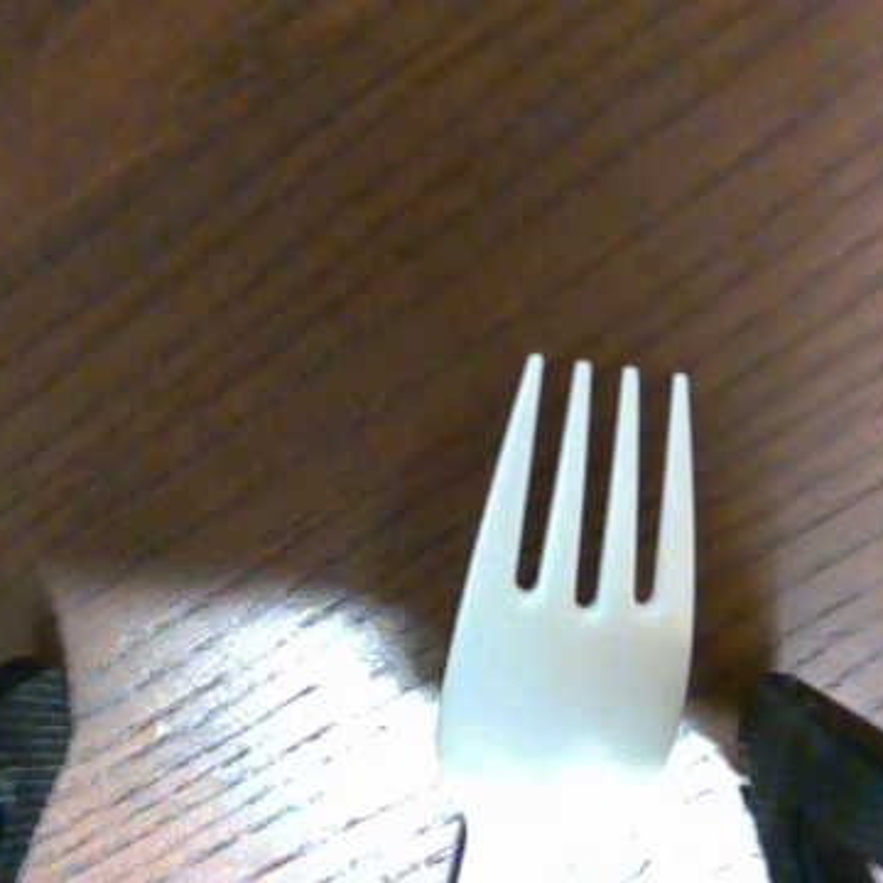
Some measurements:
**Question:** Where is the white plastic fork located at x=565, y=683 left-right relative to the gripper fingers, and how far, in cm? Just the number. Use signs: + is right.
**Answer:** 1.9

